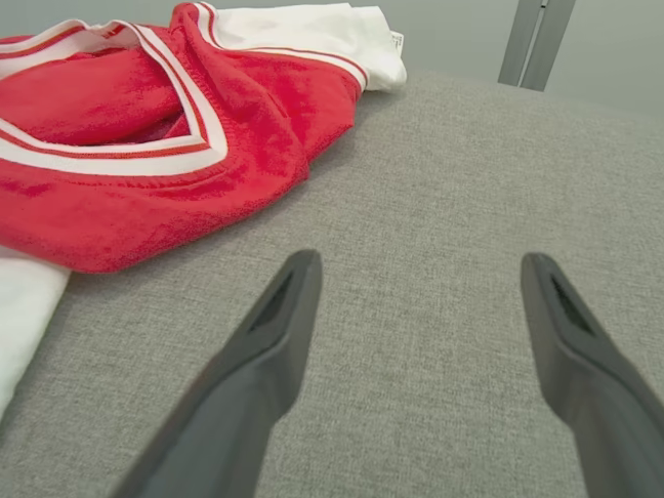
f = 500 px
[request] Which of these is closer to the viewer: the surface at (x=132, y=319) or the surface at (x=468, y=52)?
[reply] The surface at (x=132, y=319).
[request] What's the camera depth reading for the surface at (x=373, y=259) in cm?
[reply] 23.3 cm.
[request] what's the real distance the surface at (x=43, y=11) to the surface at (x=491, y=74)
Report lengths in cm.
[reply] 70.9 cm.
